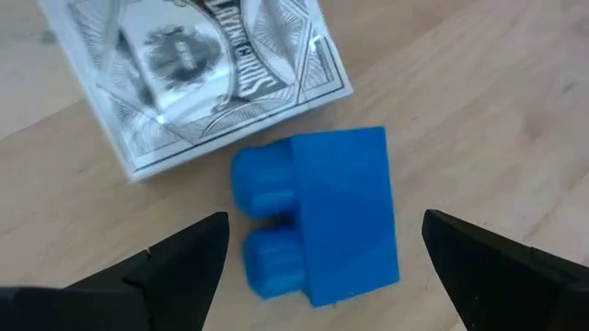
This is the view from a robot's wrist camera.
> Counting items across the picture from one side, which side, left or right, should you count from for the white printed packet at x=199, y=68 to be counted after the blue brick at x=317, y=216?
right
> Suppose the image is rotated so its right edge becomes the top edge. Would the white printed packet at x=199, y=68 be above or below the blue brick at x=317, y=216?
below
